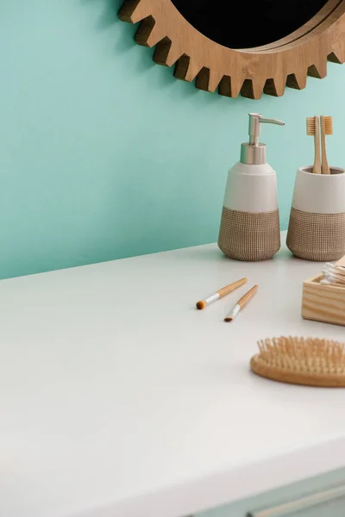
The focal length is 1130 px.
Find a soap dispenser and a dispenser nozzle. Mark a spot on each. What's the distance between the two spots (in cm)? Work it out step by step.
Soap dispenser: at (251, 201), depth: about 141.8 cm
Dispenser nozzle: at (254, 144), depth: about 141.6 cm
Offset in the image plane: about 7.1 cm
Depth offset = 141.8 - 141.6 = 0.2 cm
Distance = sqrt(offset in the image plane^2 + depth offset^2) = sqrt(7.1^2 + 0.2^2) = 7.1 cm
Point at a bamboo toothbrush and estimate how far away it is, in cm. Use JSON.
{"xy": [316, 140], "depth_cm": 143.9}
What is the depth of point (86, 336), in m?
1.20
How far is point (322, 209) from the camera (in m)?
1.42
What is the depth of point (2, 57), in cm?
132.0
